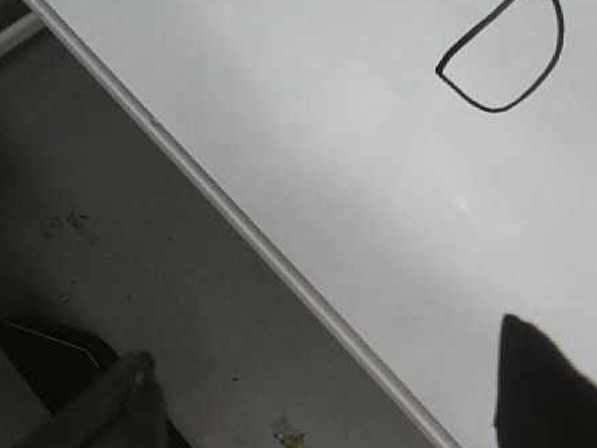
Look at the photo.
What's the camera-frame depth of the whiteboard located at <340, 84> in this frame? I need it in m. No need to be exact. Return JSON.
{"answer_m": 0.37}

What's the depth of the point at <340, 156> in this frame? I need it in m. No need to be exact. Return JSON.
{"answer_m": 0.39}

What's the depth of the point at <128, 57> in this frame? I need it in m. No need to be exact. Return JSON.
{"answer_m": 0.48}

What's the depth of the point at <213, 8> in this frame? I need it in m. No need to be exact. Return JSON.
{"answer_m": 0.41}

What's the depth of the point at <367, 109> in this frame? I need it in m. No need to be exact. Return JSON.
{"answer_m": 0.37}

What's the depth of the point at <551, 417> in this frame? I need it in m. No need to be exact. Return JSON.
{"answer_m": 0.09}

